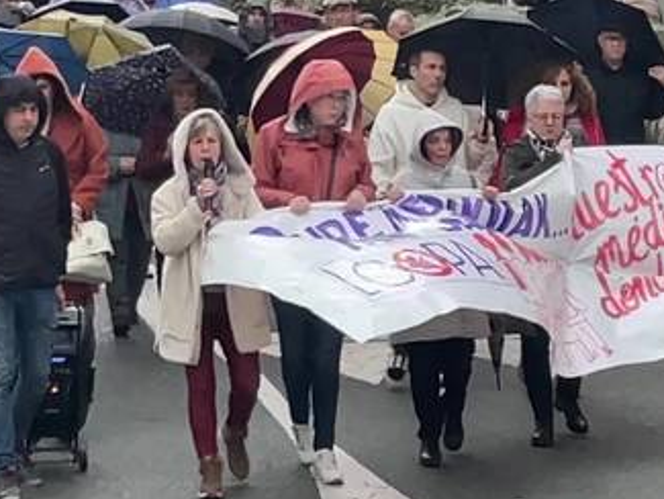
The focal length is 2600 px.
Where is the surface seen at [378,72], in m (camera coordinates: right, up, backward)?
(0.26, 1.00, -14.64)

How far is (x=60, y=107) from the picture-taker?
12.4 meters

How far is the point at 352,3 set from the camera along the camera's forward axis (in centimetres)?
1767

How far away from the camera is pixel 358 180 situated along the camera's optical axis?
1091 cm

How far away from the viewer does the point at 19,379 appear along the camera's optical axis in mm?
10569

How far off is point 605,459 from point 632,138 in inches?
137

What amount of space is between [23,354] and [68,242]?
51 centimetres

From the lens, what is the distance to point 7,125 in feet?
34.2

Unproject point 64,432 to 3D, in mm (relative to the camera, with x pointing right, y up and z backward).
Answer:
(-1122, -766, -10932)

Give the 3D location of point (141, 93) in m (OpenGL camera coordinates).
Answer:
(-1.01, 0.83, -13.80)

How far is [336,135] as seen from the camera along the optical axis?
10.9m

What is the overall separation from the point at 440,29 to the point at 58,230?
3.34m

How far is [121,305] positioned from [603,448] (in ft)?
13.5

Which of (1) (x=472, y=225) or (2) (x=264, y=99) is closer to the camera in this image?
(1) (x=472, y=225)

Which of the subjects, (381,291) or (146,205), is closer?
(381,291)

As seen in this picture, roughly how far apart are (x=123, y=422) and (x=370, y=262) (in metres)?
2.08

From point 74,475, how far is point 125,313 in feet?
12.1

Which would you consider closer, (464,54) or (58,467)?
(58,467)

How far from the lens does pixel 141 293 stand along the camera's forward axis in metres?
15.9

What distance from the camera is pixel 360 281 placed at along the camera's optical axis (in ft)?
34.2

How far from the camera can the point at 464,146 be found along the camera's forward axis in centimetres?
1164
